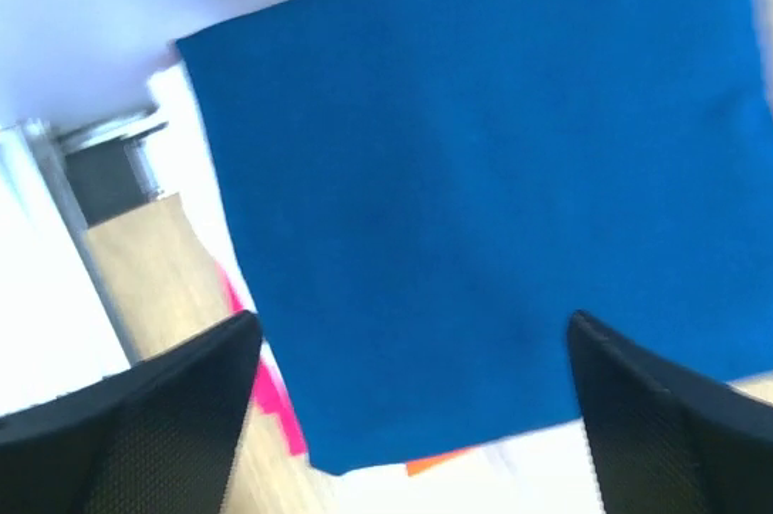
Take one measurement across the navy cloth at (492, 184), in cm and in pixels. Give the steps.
Physical size ≈ 23.4 cm
Endpoints: (237, 256), (769, 107)
Size in the image = √((769 - 237)² + (256 - 107)²) = 552 px
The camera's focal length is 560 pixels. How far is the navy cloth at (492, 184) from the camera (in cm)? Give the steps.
Depth = focal length × physical size / size in the image = 560 × 23.4 / 552 = 23.7 cm
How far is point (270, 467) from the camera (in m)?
0.324
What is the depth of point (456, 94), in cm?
23.3
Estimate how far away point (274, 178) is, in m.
0.229
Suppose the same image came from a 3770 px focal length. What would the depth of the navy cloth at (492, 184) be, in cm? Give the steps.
Depth = focal length × physical size / size in the image = 3770 × 23.4 / 552 = 159.8 cm
